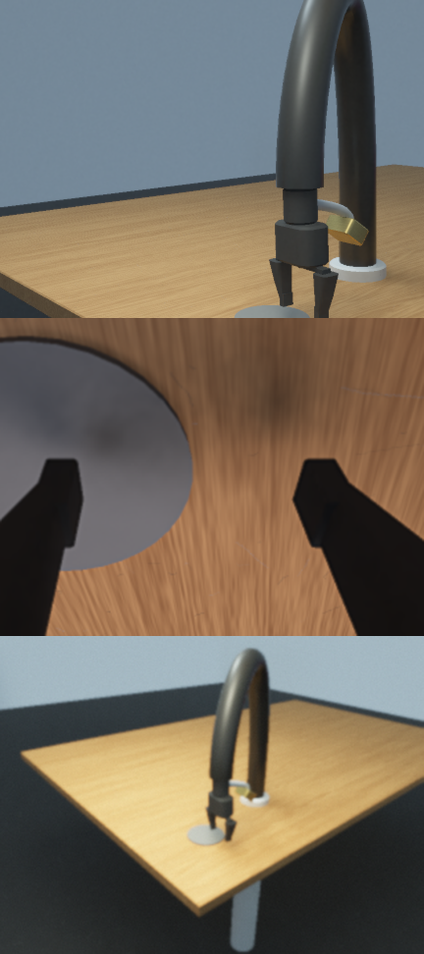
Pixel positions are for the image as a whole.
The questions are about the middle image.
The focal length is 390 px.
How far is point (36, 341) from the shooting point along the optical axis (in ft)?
0.308

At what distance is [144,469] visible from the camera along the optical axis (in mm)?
127

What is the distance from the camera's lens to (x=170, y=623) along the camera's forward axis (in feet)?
0.659

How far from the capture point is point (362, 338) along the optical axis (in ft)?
0.372

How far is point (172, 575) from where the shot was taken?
6.88 inches

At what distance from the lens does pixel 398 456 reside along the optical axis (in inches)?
5.76

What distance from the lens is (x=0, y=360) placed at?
0.309 feet
